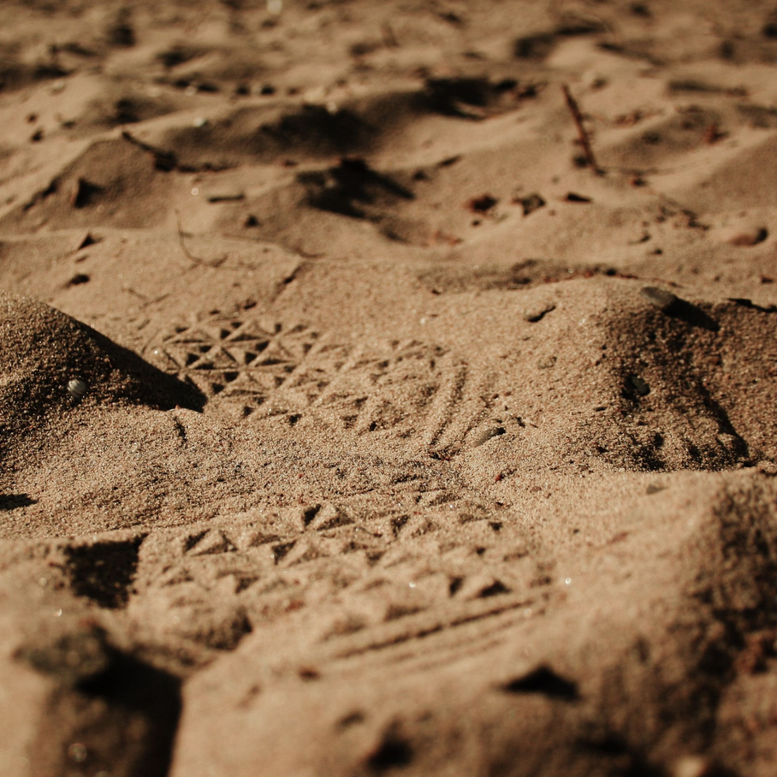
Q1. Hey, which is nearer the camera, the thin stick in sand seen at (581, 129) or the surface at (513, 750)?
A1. the surface at (513, 750)

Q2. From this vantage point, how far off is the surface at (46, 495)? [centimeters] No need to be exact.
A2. 28 centimeters

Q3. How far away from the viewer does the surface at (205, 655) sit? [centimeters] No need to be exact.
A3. 22 centimeters

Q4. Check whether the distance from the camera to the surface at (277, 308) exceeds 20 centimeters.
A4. yep

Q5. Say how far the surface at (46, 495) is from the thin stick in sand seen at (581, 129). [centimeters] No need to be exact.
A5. 31 centimeters

